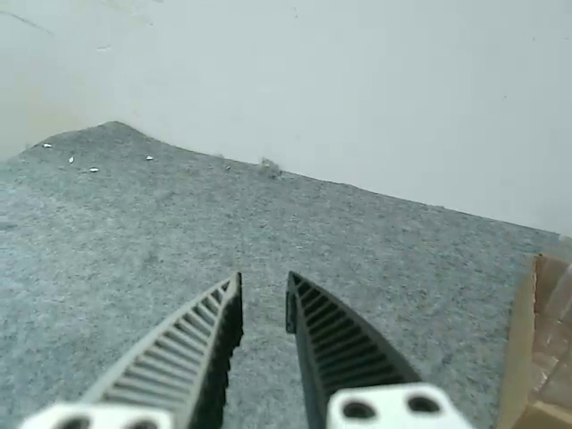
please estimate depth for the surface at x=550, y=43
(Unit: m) 0.342 meters.
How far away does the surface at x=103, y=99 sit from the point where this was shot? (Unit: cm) 49.6 centimeters.
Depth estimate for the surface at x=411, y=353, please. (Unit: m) 0.262 meters.
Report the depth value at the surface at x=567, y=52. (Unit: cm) 34.2 centimeters.
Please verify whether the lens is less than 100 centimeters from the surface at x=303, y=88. Yes.
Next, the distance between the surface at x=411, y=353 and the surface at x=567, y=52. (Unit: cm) 29.0 centimeters.
